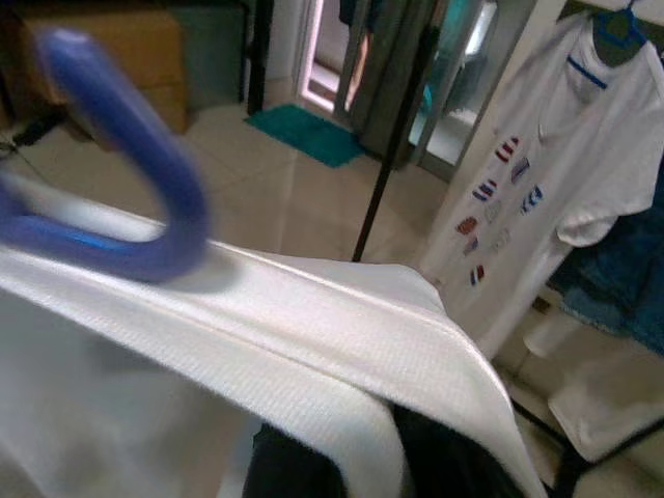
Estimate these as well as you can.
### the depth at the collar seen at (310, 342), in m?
0.071 metres.

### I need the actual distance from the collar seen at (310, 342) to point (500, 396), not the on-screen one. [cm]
4.2 centimetres.

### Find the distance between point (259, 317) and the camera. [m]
0.073 metres.

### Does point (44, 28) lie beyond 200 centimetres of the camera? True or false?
False.

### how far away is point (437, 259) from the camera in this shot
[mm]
933 millimetres.

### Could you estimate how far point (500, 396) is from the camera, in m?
0.083 metres.

